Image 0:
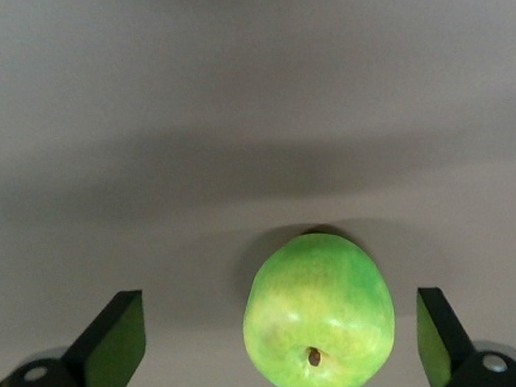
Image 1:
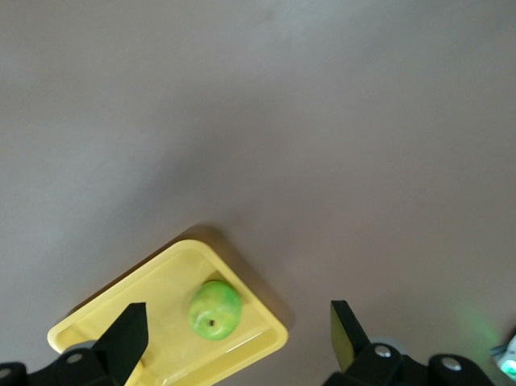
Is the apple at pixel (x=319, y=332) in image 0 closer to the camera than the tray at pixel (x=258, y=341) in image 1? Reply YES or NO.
YES.

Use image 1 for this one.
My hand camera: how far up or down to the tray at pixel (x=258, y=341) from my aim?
Down: 0.249 m.

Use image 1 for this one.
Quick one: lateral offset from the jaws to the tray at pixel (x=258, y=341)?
Right: 0.012 m.

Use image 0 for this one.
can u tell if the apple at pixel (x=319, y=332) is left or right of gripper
Right.

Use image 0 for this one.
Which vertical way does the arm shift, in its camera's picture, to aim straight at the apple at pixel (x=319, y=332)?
Down.

